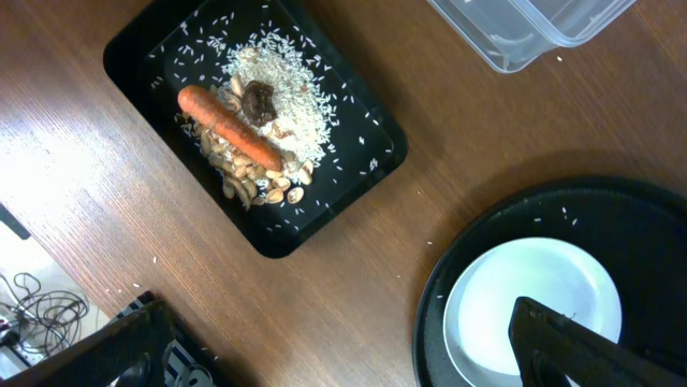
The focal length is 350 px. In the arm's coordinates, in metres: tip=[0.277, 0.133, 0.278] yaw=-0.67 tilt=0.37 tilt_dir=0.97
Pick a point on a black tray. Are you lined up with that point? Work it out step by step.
Black tray: pixel (275, 227)
Where the gripper would land: (350, 204)
Offset right in the image ≈ -0.082 m
Offset up in the image ≈ -0.028 m
Image right, in the arm's axes = (cos(yaw), sin(yaw)) = (cos(-0.67), sin(-0.67)) = (0.784, -0.621)
Image up, in the arm's axes = (-sin(yaw), cos(yaw)) = (0.621, 0.784)
Move = offset right · image right + offset up · image up = -0.082 · (0.784, -0.621) + (-0.028) · (0.621, 0.784) = (-0.082, 0.029) m
Goal = tip + move = (0.277, 0.133) + (-0.082, 0.029) = (0.195, 0.162) m
Length of the move = √((-0.082)² + 0.029²) = 0.087 m
Lined up (within 0.02 m)? 0.087 ≥ 0.02, so no
